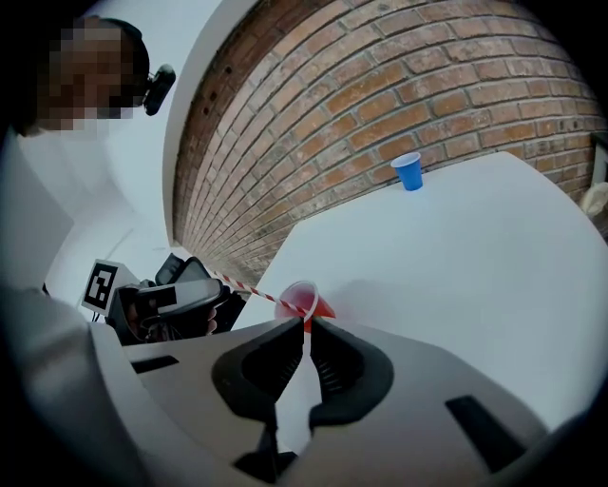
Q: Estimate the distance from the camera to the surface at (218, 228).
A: Roughly 1031 mm.
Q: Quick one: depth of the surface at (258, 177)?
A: 567 mm from the camera.
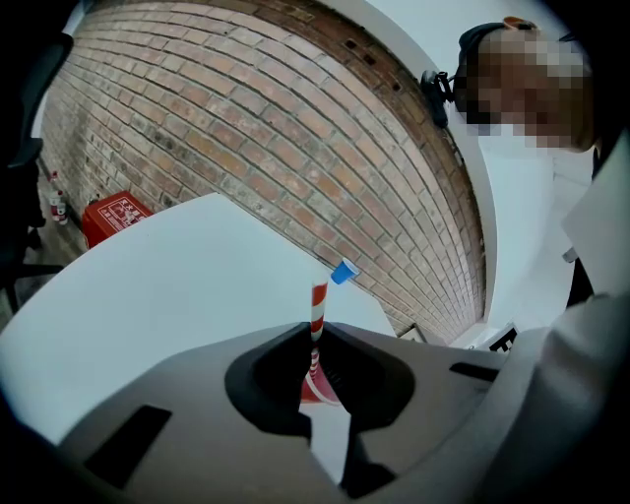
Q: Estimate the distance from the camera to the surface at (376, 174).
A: Roughly 441 mm.
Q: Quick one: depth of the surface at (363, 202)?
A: 482 mm from the camera.
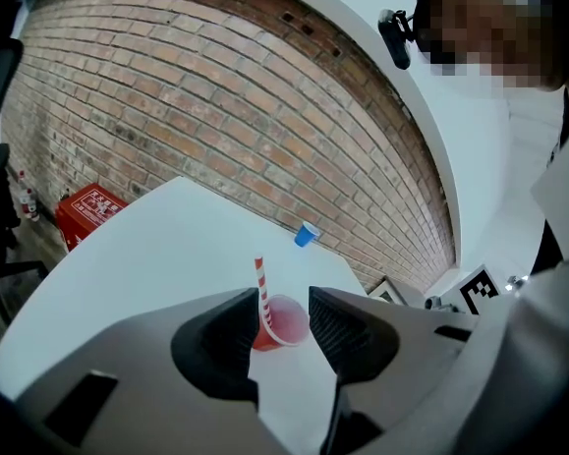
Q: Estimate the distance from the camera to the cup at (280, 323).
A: Roughly 202 mm.
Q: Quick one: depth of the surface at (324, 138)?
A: 452 mm from the camera.
